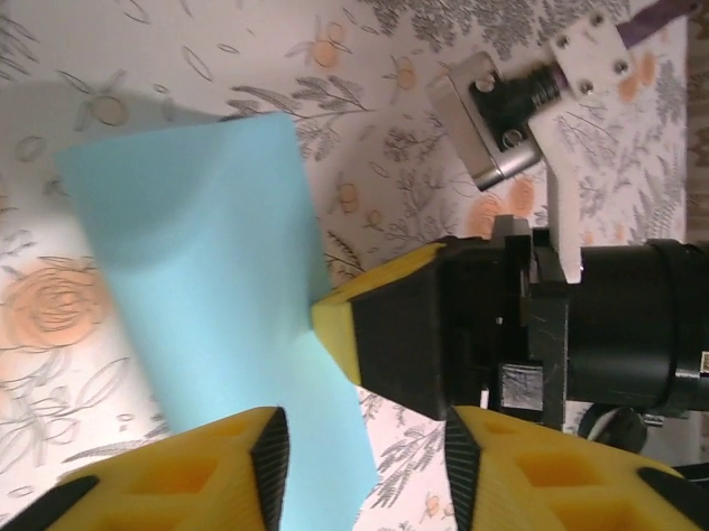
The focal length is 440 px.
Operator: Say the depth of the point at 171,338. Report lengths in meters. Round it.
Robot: approx. 0.16m
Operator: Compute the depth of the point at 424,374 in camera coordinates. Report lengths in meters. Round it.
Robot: approx. 0.16m
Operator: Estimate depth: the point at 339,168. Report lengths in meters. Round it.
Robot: approx. 0.20m
